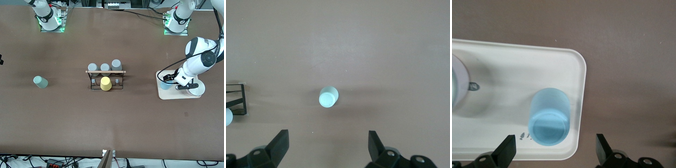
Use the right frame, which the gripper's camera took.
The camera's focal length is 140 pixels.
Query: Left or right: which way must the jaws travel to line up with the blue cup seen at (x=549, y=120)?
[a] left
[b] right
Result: a
